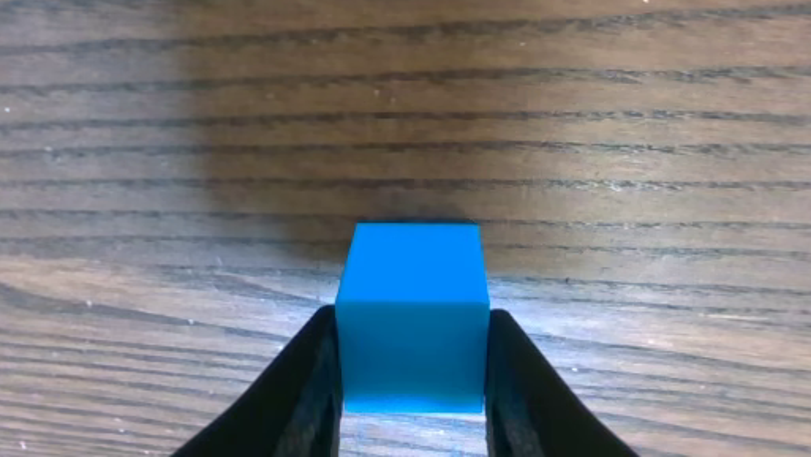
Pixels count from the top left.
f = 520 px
For the blue cube, the width is 2.5 cm.
Seen from the camera, the blue cube lies at a depth of 8.6 cm.
From one end to the other, the blue cube is roughly 3.5 cm.
